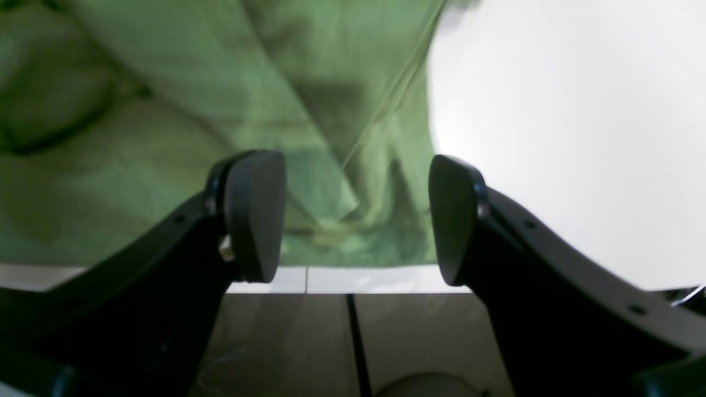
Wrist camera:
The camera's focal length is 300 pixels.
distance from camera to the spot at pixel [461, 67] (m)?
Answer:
The spot at pixel [461, 67] lies at roughly 0.189 m from the camera.
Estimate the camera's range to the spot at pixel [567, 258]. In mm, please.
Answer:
The estimated depth of the spot at pixel [567, 258] from the camera is 63 mm.
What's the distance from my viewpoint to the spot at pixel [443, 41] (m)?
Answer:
The spot at pixel [443, 41] is at a depth of 0.181 m.
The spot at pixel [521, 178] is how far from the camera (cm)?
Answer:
In this image, the depth of the spot at pixel [521, 178] is roughly 22.4 cm.
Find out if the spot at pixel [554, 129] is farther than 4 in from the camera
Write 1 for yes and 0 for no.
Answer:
1
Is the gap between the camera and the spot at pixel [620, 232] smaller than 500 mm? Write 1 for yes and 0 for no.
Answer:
1
